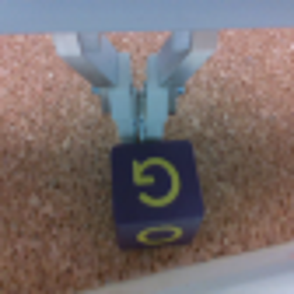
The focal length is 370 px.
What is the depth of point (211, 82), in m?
0.22
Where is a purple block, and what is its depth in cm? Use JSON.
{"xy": [155, 190], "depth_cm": 15.1}
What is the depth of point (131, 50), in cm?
23.4
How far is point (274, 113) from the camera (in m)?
0.21
